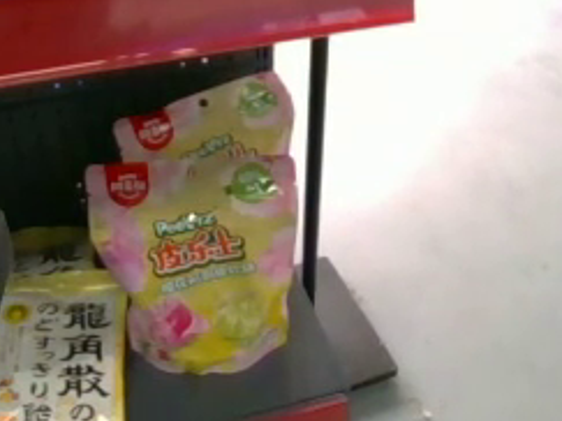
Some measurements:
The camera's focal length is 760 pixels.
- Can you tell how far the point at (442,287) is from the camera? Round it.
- That's 1.6 m.
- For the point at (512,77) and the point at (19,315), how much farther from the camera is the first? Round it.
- 1.5 m farther.
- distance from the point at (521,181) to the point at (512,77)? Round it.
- Best guess: 0.4 m.
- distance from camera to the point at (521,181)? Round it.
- The camera is 1.9 m from the point at (521,181).
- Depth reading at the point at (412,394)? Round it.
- Looks like 1.4 m.
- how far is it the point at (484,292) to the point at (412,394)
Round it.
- About 0.3 m apart.
